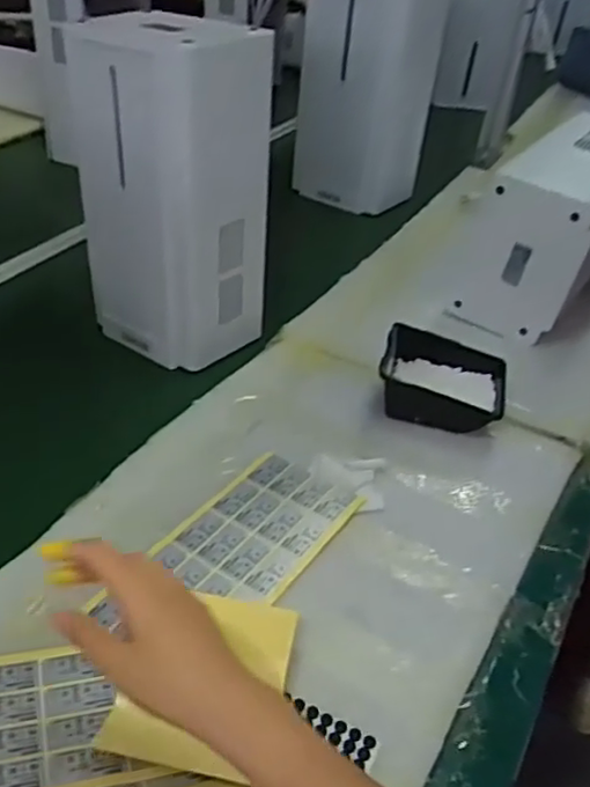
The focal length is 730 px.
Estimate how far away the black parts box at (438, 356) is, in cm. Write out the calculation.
Edges: (378, 367), (505, 404)
True span ≈ 15.3 cm
Span in the image = sqrt((505 - 378)^2 + (404 - 367)^2) = 132 px
Depth = focal length * true span / span in the image = 730 * 15.3 / 132 = 84.6 cm
